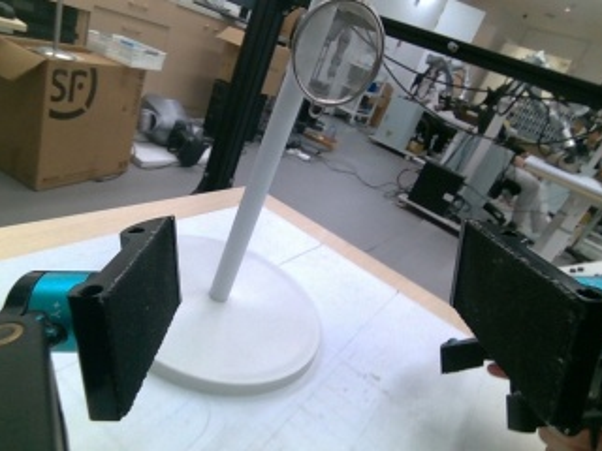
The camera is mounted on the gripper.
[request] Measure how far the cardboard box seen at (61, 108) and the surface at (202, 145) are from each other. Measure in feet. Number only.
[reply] 3.0
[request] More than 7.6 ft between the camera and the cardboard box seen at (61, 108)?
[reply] No.
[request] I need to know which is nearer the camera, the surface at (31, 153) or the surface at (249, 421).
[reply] surface at (249, 421)
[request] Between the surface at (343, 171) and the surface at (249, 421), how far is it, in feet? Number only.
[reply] 10.7
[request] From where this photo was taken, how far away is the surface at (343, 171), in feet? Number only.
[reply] 11.4
